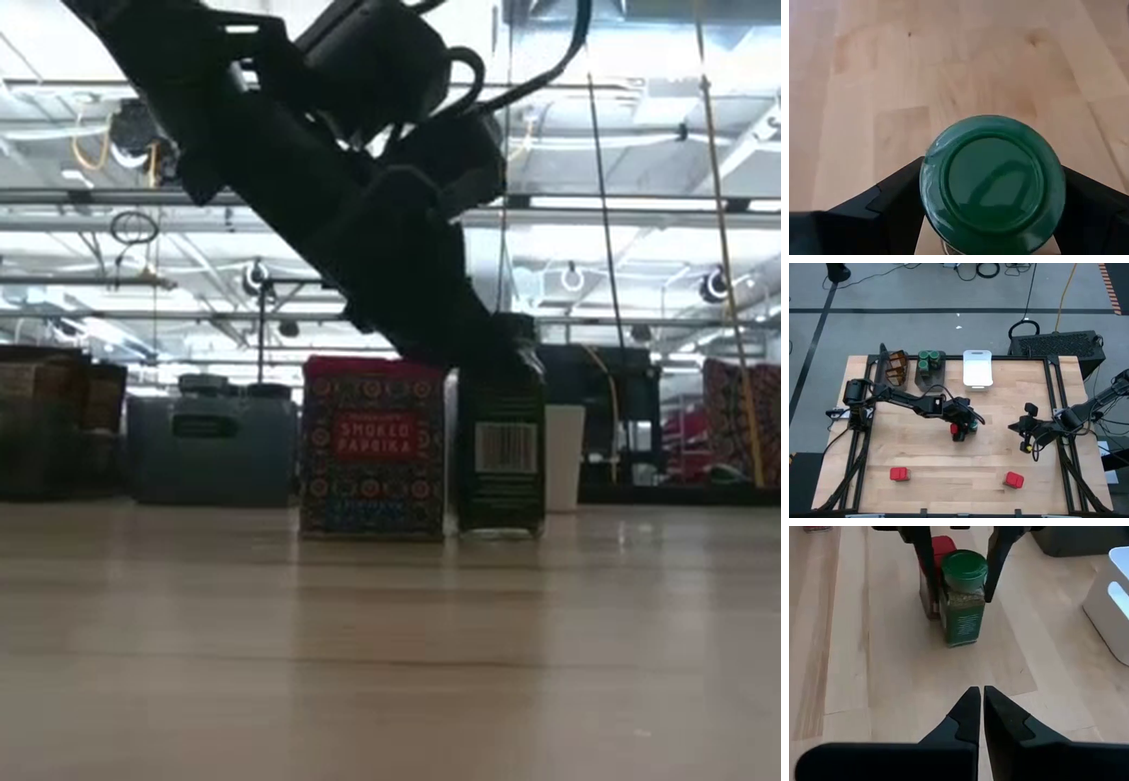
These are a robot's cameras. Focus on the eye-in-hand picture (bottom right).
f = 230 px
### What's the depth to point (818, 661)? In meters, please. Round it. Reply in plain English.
Approximately 0.27 m.

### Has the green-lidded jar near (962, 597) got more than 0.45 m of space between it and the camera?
No

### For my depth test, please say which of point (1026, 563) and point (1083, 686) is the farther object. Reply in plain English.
That would be point (1026, 563).

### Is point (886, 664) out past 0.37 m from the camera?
No

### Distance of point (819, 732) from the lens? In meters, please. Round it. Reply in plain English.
Estimated at 0.23 m.

